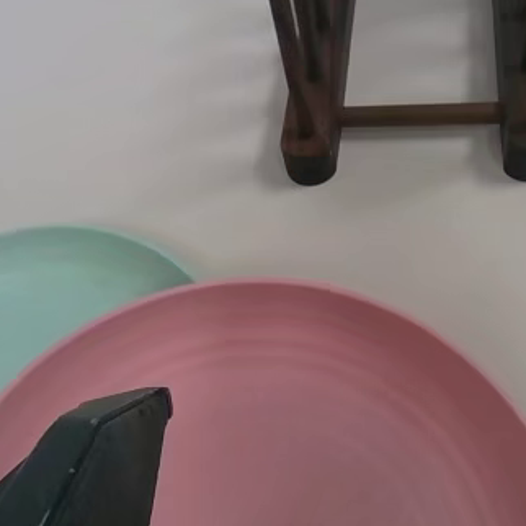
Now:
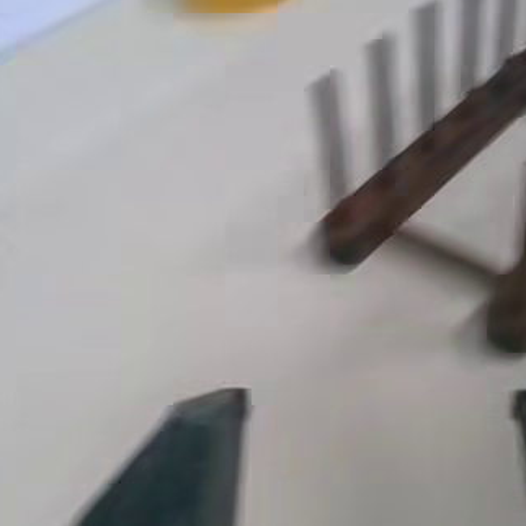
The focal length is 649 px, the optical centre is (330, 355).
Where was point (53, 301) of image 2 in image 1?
[38, 25]
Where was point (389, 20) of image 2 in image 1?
out of view
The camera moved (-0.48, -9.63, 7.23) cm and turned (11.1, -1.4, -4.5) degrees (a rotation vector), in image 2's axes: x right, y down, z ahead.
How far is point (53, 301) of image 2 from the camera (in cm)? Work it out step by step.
In image 1: (38, 25)
Lens distortion: too large to triangulate
Depth: about 31.2 cm
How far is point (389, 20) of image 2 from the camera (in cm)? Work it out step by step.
In image 1: out of view, so can't triangulate
Depth: about 43.9 cm
